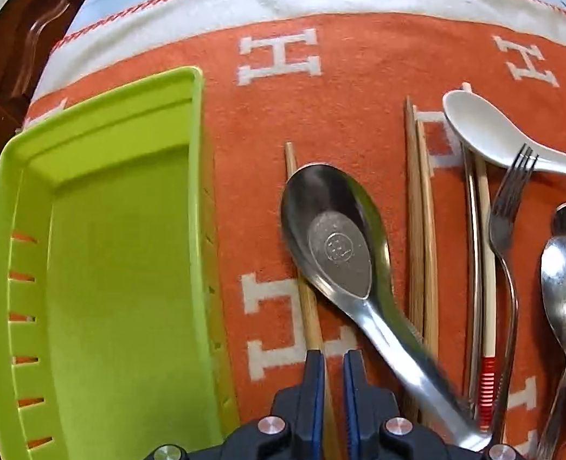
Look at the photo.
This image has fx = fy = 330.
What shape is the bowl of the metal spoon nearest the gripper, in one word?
Oval
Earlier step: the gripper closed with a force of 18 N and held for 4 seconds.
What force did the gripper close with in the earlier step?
The gripper closed with a force of 18 N.
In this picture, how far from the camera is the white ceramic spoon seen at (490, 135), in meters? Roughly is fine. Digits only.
0.14
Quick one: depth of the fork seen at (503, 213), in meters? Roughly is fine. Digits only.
0.13
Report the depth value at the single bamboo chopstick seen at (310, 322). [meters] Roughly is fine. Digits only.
0.13
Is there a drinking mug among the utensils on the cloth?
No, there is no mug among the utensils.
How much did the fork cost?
Can't tell from the photo.
